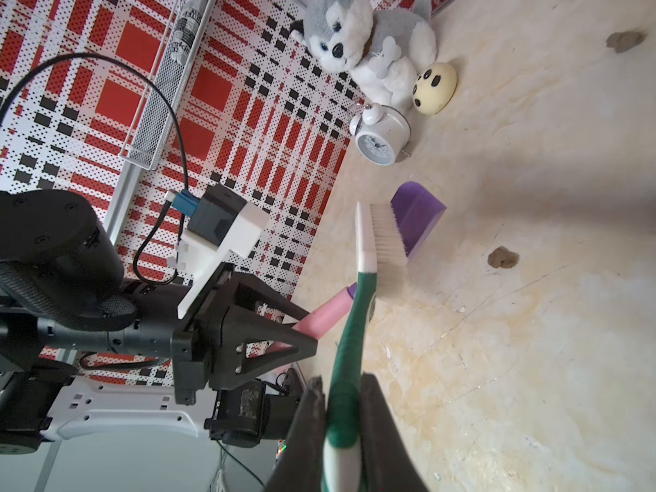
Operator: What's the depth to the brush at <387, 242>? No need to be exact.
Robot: about 17 cm
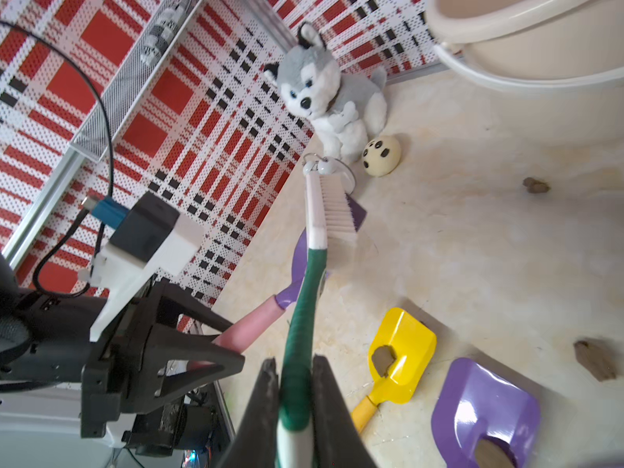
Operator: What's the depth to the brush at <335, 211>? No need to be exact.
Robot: about 18 cm
